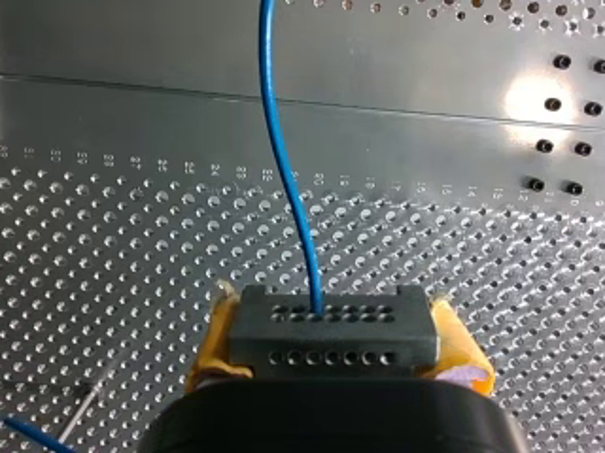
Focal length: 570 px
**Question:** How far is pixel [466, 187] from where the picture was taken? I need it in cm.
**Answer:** 44 cm

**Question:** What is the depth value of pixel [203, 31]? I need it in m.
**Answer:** 0.41 m

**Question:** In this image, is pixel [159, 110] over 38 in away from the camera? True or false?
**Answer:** false

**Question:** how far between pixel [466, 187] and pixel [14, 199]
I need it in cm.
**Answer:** 35 cm

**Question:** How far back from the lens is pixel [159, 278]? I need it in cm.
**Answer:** 47 cm

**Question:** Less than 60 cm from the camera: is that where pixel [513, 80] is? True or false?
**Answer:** true

